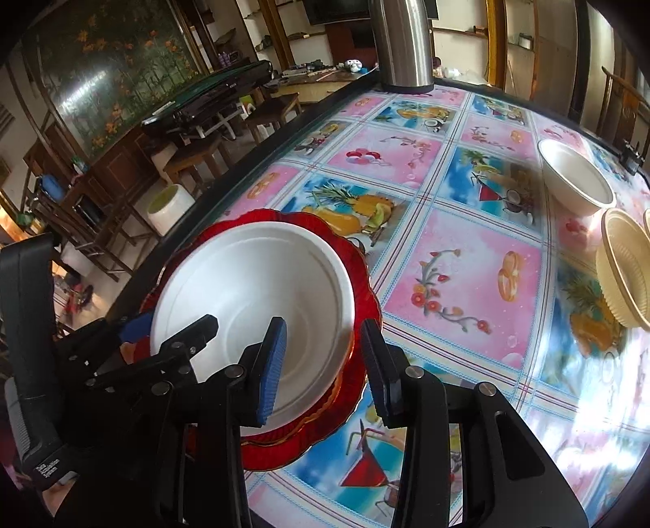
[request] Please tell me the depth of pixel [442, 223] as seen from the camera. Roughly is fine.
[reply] 0.22 m.
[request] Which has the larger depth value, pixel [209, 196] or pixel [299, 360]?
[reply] Pixel [209, 196].
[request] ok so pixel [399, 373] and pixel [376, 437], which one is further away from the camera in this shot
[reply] Pixel [376, 437].
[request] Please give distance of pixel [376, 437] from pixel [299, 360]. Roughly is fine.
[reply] 0.08 m.
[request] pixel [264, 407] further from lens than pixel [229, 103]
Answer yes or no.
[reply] No.
